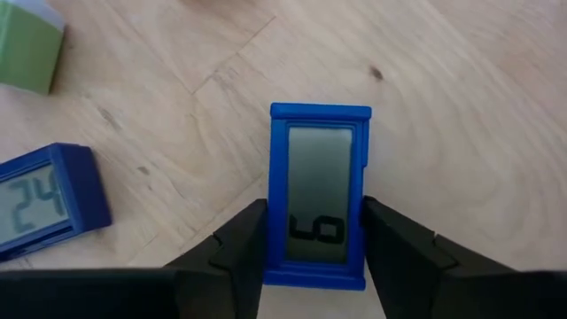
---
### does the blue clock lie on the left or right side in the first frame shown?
left

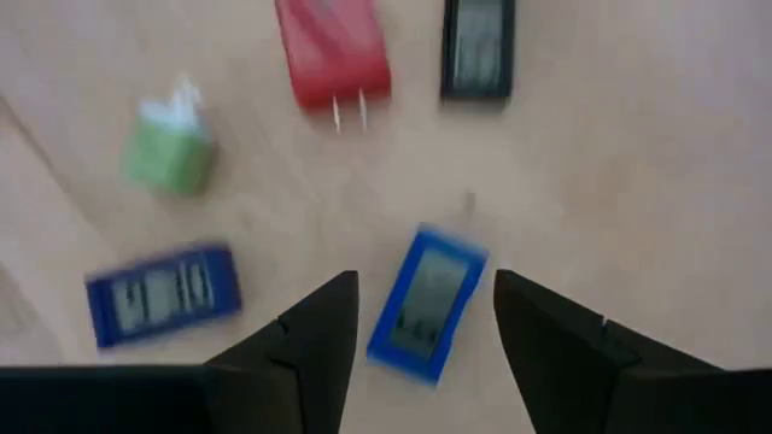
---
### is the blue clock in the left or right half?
left

